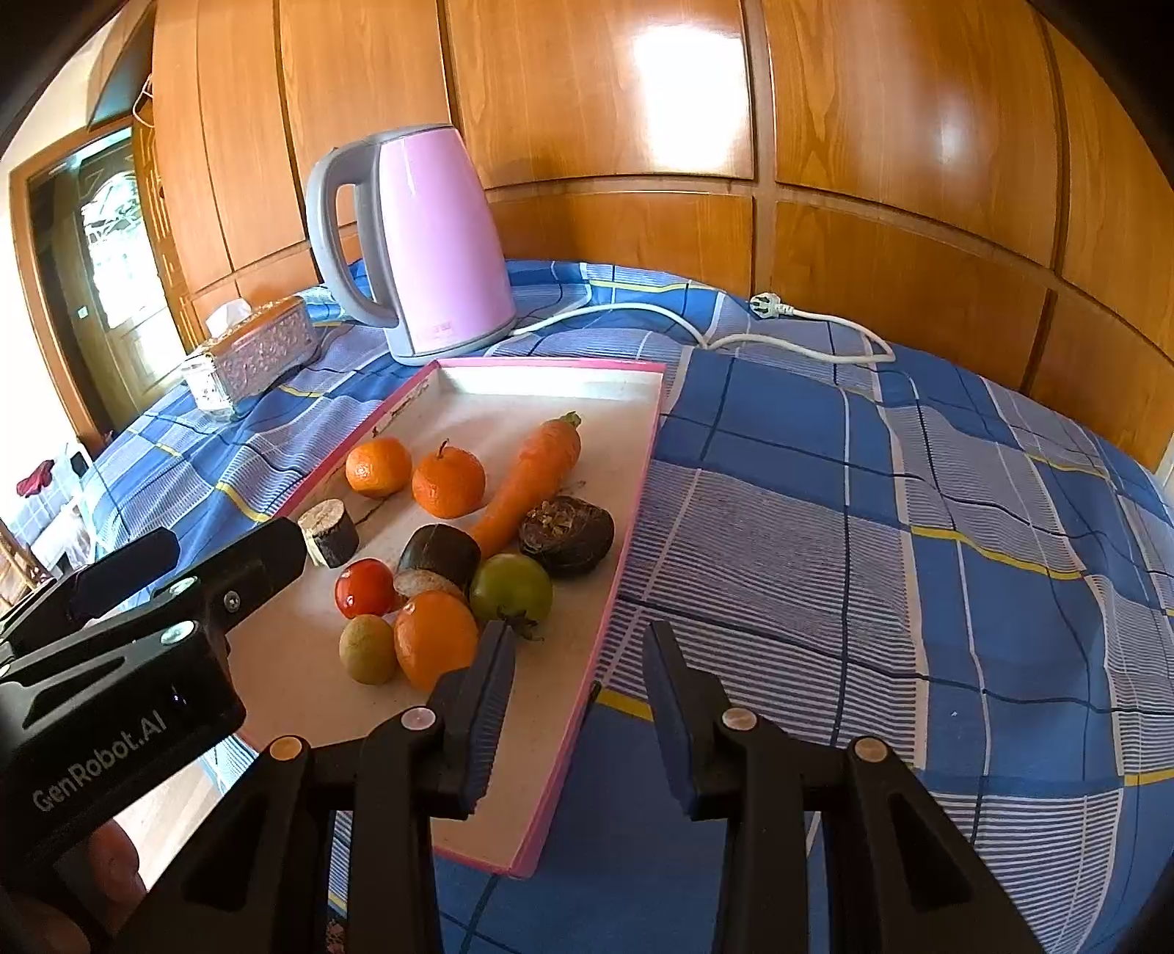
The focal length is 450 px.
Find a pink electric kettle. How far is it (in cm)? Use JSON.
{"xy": [430, 243], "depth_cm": 33.3}
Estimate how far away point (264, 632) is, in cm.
18.5
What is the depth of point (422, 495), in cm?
22.2
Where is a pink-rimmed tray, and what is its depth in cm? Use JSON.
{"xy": [478, 405], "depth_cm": 32.5}
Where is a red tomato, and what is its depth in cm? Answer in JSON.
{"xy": [365, 588], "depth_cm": 17.9}
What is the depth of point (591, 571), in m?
0.201
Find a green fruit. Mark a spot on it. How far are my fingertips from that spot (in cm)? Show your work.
Where the fingertips would meet: at (580, 636), depth ~ 12.9 cm
Green fruit: at (511, 588), depth ~ 16.7 cm
Ahead = object depth - fingertip depth = 16.7 - 12.9 = 3.8 cm
Right of the fingertips ~ -2.5 cm
Down from the fingertips ~ -0.8 cm
Straight-line distance = sqrt(ahead**2 + right**2 + down**2) = sqrt(3.8**2 + (-2.5)**2 + (-0.8)**2) = 4.6 cm
